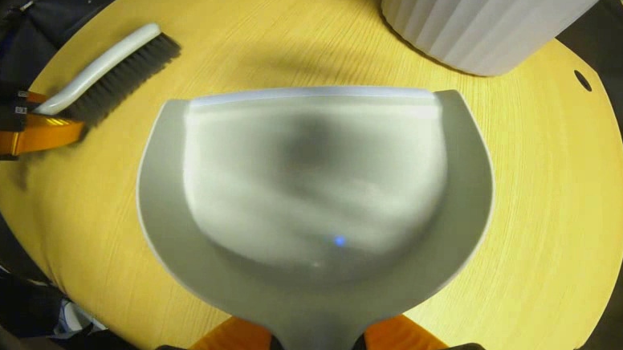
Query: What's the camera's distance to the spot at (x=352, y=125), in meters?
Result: approximately 0.166 m
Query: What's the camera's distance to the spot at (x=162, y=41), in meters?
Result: approximately 0.218 m
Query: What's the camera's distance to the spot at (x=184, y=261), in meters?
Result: approximately 0.118 m
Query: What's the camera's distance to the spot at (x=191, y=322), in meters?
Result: approximately 0.179 m
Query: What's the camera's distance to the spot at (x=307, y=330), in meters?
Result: approximately 0.098 m
